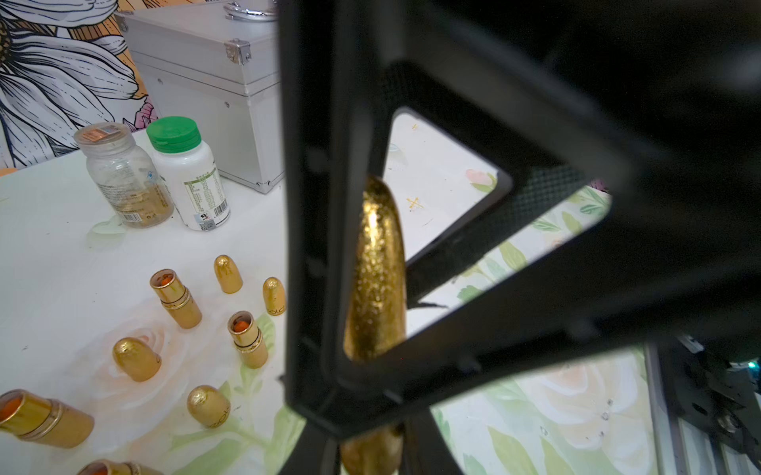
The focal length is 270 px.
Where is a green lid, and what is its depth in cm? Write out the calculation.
Position in the image: (173, 132)
Edge pixels: (167, 116), (179, 152)
Apparent size = √((179 - 167)² + (152 - 116)²) = 38 px
Actual size ≈ 3.7 cm
Depth = focal length · actual size / apparent size = 270 · 3.7 / 38 = 26.3 cm
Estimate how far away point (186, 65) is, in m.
0.282
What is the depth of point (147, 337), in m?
0.228
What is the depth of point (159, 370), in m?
0.212
